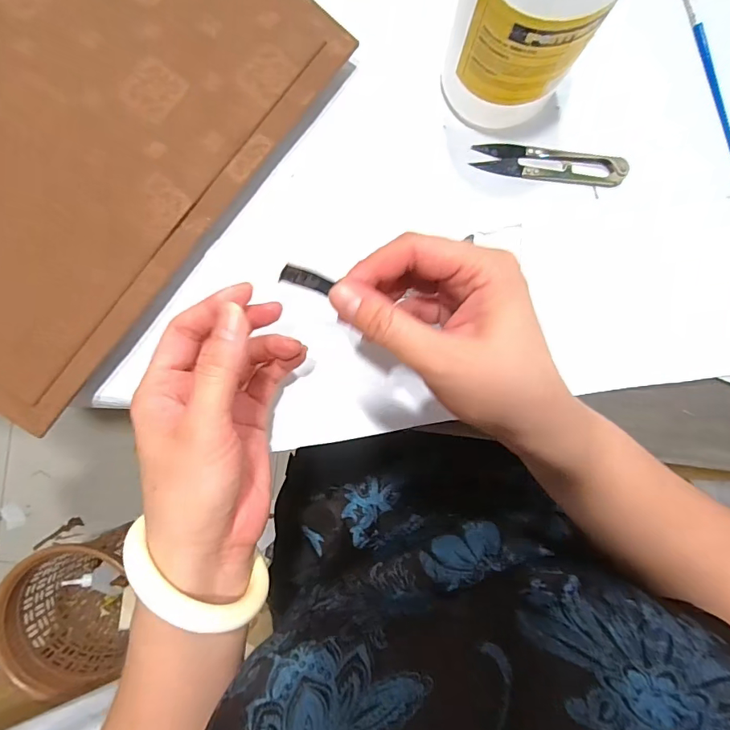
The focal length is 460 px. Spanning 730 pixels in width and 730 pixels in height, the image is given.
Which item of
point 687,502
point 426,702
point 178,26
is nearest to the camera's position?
point 426,702

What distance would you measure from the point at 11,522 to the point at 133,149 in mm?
1195

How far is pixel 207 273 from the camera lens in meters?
0.33

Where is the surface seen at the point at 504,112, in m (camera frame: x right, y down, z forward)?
(0.097, -0.176, 0.320)

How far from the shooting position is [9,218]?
288 millimetres

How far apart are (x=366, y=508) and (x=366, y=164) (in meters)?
0.30

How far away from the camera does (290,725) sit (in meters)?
0.20

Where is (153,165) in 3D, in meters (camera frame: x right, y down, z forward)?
(-0.132, -0.125, 0.286)

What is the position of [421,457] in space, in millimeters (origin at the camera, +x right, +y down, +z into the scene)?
(52, 86, 423)

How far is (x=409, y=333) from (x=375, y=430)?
12.4cm

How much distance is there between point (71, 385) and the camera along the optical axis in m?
0.30

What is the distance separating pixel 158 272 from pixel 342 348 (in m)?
0.13

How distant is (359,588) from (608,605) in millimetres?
134

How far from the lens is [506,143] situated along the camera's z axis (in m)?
0.32

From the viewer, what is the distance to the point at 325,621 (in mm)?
246

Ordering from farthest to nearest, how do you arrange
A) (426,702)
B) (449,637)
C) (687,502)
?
1. (687,502)
2. (449,637)
3. (426,702)

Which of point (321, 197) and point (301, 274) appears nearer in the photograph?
point (301, 274)

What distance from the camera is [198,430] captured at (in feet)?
0.69

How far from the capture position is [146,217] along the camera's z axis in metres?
0.29

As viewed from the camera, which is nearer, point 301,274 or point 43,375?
point 301,274

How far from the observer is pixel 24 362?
0.29 m

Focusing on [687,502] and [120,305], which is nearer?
[687,502]

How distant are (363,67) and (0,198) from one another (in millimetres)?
254
